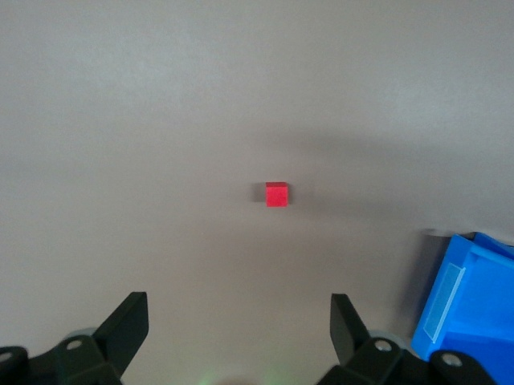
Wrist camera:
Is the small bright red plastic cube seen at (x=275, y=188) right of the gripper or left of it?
right
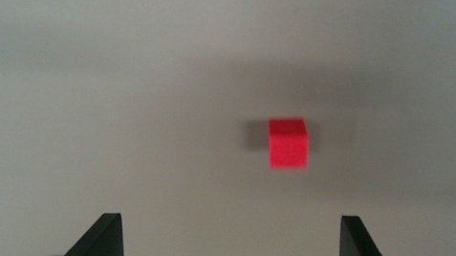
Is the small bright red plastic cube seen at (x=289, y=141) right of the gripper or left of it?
right
